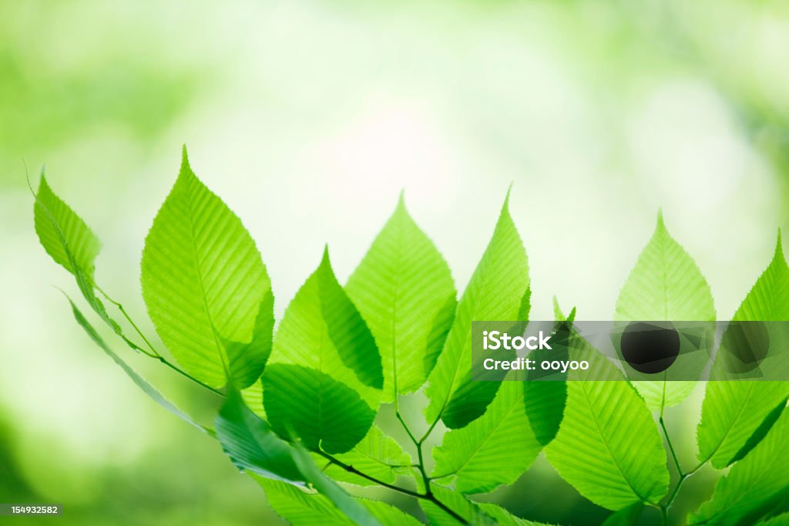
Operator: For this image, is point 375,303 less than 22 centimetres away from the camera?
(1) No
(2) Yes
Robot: (1) No
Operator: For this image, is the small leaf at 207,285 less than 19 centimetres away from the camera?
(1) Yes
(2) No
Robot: (2) No
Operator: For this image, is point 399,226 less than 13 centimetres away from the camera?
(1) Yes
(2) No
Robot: (2) No
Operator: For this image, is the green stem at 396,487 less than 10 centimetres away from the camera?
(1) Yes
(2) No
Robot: (2) No
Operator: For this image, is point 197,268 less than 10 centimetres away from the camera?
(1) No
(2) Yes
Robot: (1) No
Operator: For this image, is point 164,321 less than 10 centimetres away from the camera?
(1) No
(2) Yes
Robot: (1) No
